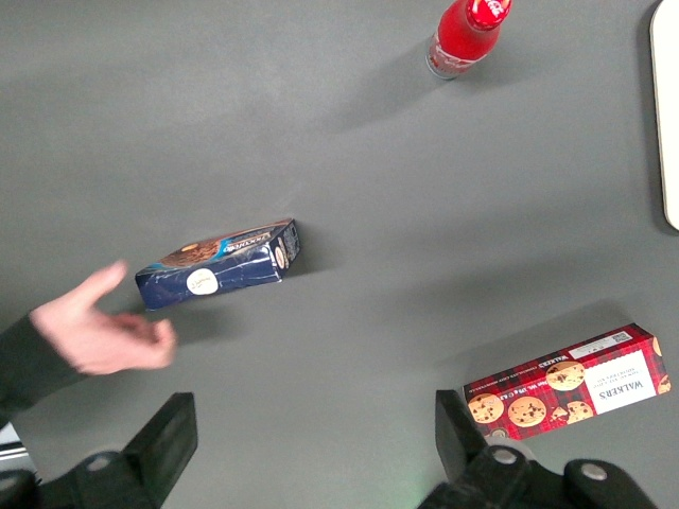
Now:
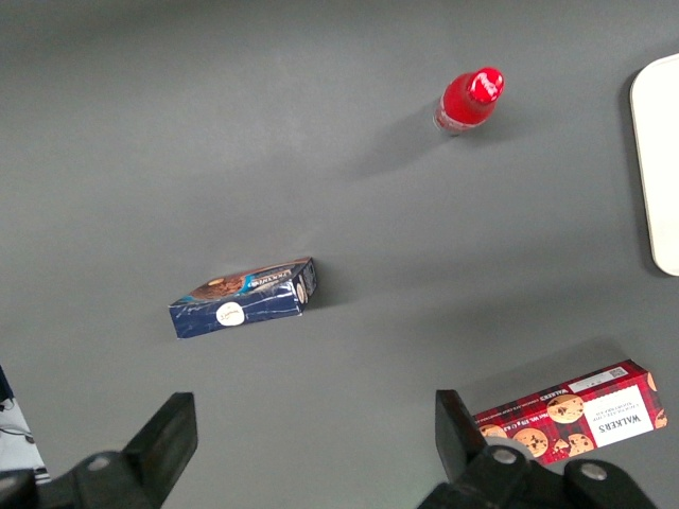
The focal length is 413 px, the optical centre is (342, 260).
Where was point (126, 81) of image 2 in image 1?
out of view
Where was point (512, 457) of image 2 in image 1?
on the gripper
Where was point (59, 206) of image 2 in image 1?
out of view
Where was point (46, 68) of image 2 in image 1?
out of view
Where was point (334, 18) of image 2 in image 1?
out of view
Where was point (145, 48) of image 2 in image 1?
out of view
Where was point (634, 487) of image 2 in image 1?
on the gripper
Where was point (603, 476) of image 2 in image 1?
on the gripper
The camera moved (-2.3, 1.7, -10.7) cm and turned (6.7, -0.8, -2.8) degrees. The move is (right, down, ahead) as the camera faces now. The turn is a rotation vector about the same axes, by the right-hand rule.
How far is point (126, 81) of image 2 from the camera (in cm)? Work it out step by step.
In image 1: out of view, so can't triangulate
Depth by eye ≈ 52.6 cm
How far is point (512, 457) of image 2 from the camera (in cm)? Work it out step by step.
In image 1: it moves with the camera, so can't triangulate
Depth by eye ≈ 10.2 cm
